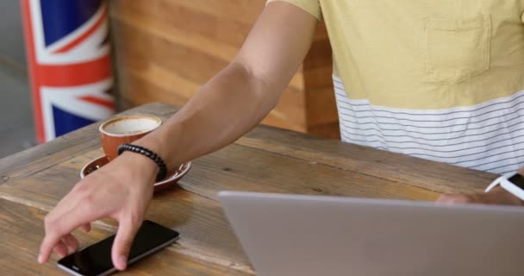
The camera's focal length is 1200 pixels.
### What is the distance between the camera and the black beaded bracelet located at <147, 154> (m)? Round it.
1.61 meters

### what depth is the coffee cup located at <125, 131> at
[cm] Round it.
177 centimeters

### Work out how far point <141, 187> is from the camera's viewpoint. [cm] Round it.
156 centimeters

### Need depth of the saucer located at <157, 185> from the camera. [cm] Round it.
167 centimeters

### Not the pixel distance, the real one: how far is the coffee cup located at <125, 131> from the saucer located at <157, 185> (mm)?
133 millimeters

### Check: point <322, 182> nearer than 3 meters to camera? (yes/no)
yes

